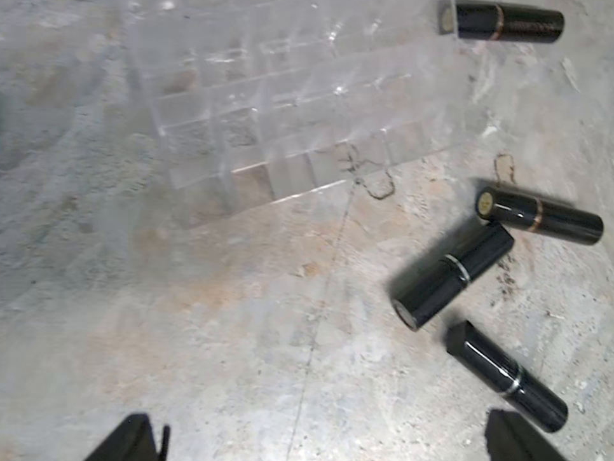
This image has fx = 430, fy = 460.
| the lipstick at (505, 377) L/R of the jaws | right |
| depth reading for the lipstick at (505, 377) | 0.23 metres |
